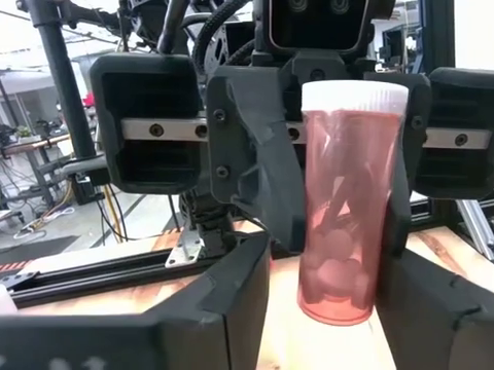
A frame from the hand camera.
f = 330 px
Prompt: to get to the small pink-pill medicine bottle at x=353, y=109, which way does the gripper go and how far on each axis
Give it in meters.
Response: right by 0.004 meters, up by 0.047 meters, back by 0.022 meters

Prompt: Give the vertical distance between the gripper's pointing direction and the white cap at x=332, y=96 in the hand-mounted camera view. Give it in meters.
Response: up by 0.049 meters

